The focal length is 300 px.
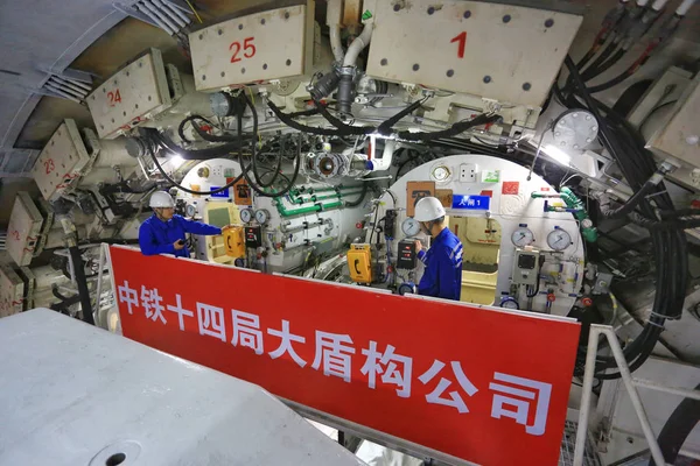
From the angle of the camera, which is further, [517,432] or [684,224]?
[684,224]

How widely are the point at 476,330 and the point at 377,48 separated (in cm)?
185

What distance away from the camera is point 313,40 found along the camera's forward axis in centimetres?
217

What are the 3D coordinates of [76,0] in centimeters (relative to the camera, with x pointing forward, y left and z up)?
(214, 199, 169)

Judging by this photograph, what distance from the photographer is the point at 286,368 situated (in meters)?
2.07

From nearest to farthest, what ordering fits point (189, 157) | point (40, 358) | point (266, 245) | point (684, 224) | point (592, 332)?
point (40, 358), point (592, 332), point (684, 224), point (189, 157), point (266, 245)

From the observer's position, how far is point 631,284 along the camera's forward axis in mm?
3469

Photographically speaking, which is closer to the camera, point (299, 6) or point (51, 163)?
point (299, 6)

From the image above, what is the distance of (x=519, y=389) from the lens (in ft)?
4.96

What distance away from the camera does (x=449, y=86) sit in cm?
188

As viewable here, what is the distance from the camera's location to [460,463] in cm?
165

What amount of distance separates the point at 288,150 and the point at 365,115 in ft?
8.24

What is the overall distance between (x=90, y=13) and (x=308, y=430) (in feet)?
10.8

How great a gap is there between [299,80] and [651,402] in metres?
4.14

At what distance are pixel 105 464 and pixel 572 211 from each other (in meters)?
3.92

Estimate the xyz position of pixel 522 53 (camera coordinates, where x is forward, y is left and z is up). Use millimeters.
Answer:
(1711, -998, 1045)

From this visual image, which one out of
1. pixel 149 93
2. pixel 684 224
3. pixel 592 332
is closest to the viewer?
pixel 592 332

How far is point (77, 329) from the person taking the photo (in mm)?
1441

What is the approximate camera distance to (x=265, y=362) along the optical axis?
214 cm

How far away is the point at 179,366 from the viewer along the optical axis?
3.90 ft

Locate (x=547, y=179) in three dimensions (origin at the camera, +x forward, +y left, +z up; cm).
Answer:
(381, -255, 69)

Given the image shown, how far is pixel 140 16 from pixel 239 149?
1.23 metres

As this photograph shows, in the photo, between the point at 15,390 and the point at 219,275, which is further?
the point at 219,275
